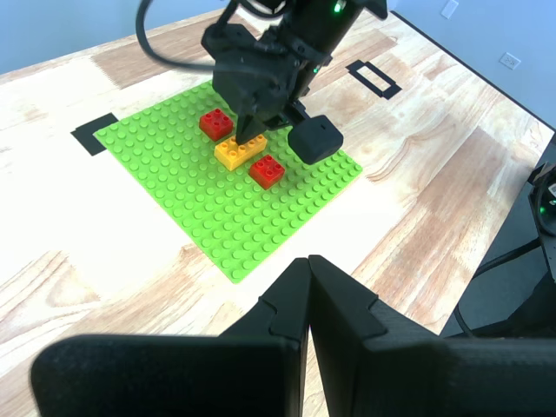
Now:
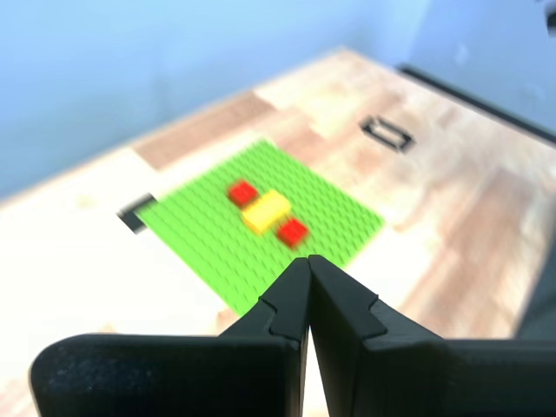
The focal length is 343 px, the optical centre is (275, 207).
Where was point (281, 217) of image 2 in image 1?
[257, 155]
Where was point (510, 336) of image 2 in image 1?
[464, 290]
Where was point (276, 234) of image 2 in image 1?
[250, 172]
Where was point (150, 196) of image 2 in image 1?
[111, 115]
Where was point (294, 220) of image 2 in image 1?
[269, 159]
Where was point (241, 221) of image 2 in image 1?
[213, 154]
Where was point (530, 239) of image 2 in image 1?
[494, 201]
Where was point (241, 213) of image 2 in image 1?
[213, 144]
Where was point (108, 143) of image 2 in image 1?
[60, 52]
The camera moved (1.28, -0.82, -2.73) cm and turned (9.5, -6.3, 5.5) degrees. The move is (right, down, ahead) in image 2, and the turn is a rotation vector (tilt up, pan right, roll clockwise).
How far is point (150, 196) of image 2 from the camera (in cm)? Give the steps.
Same point in image 1: (111, 115)
Lens distortion: small
Without the rotation = (111, 115) rotated by (-9.5, 6.3, -5.5) degrees = (154, 190)
Disparity in y = 190 - 196 = -6 px, too small to triangulate
Depth ≈ 48.8 cm
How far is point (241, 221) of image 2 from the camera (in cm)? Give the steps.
Same point in image 1: (213, 154)
Lens distortion: small
Without the rotation = (213, 154) rotated by (-9.5, 6.3, -5.5) degrees = (250, 216)
Disparity in x = 250 - 241 = 9 px, too small to triangulate
Depth ≈ 47.4 cm
